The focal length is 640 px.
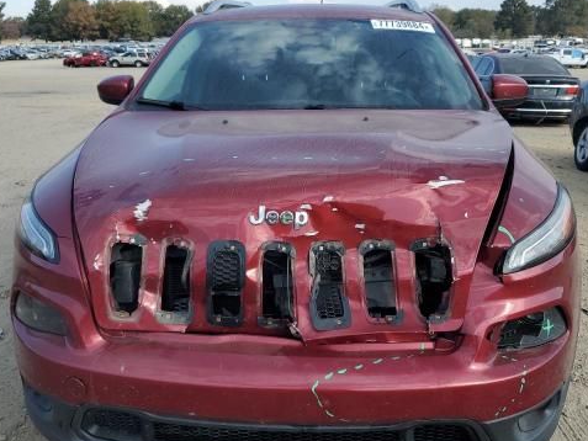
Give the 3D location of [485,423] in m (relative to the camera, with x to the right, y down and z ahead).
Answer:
(0.54, 0.57, 1.79)

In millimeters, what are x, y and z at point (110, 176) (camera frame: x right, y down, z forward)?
(-600, -143, 2088)

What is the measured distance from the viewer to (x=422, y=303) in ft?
6.19

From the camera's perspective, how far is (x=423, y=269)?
1.92 metres

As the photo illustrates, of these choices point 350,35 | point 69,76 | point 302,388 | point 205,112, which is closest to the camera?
point 302,388

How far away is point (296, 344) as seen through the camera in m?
1.80

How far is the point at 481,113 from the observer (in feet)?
9.47

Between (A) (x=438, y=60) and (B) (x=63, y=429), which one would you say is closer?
(B) (x=63, y=429)

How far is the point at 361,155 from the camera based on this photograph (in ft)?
6.89

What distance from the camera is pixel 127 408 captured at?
71.2 inches

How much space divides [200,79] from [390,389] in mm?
2017

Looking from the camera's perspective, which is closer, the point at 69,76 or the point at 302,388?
the point at 302,388

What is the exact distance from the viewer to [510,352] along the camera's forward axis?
1821 mm

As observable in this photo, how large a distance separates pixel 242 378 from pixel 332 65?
6.33ft

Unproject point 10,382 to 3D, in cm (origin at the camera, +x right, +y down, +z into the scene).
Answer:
(-132, 75, 295)

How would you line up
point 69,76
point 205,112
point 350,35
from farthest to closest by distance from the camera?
point 69,76, point 350,35, point 205,112

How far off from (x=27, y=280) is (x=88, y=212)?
0.94ft

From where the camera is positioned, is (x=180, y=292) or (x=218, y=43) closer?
(x=180, y=292)

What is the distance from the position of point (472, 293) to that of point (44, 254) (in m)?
1.29

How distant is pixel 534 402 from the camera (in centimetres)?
184

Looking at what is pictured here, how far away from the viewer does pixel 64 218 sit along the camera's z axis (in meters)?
1.98

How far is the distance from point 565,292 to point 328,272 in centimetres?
72

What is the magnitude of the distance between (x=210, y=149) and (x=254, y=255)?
1.67 ft
